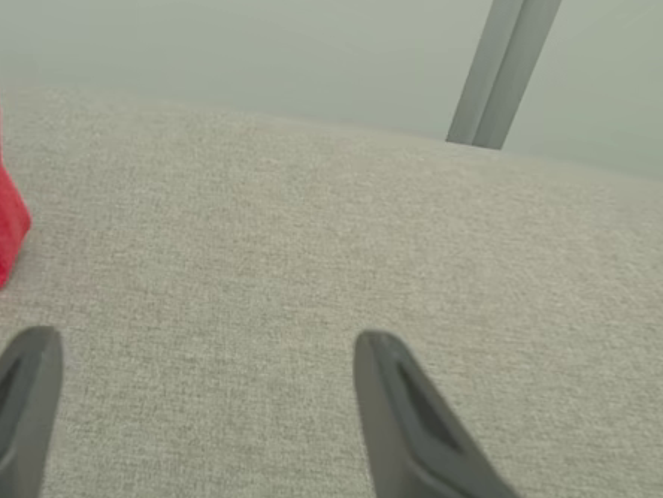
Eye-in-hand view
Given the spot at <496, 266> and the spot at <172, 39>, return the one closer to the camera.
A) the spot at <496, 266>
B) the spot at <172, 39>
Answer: A)
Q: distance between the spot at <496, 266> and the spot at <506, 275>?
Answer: 0.8 cm
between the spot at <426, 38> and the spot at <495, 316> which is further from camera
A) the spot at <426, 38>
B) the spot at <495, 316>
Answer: A)
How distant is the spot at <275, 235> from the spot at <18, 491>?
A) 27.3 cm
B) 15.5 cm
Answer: A)
